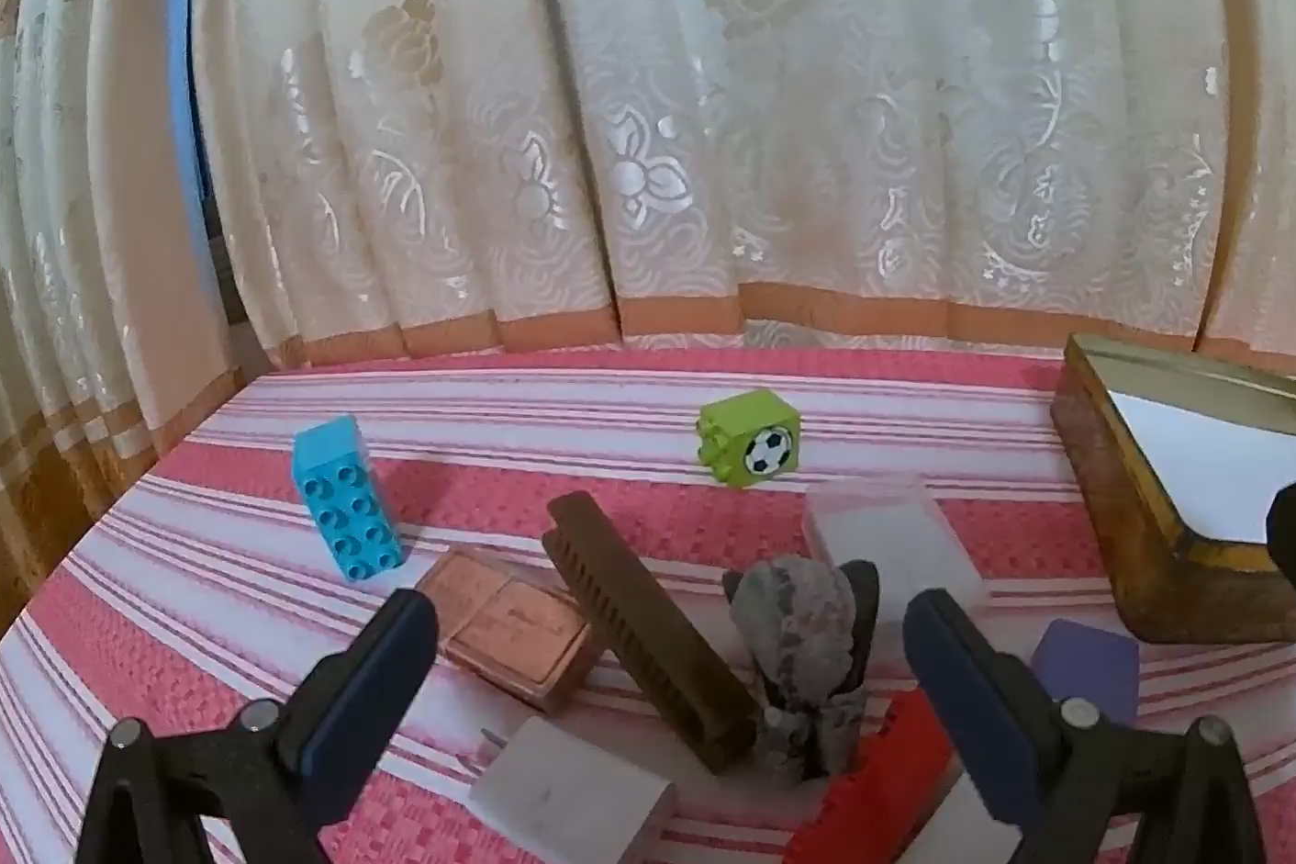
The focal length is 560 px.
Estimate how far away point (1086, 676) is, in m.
0.130
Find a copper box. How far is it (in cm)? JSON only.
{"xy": [520, 629], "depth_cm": 17.8}
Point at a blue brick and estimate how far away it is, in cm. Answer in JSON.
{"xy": [348, 498], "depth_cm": 20.7}
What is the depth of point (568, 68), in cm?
30.0
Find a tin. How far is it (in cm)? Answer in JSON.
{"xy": [1135, 532], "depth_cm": 16.4}
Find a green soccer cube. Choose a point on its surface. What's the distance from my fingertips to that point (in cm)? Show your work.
Where the fingertips would meet: pixel (667, 579), depth ≈ 13.1 cm
Green soccer cube: pixel (750, 441), depth ≈ 25.5 cm
Ahead = object depth − fingertip depth = 25.5 − 13.1 = 12.4 cm
Right of the fingertips ≈ 3.8 cm
Down from the fingertips ≈ -3.1 cm
Straight-line distance = √(ahead² + right² + down²) = √(12.4² + 3.8² + (-3.1)²) = 13.3 cm
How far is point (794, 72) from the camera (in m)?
0.300
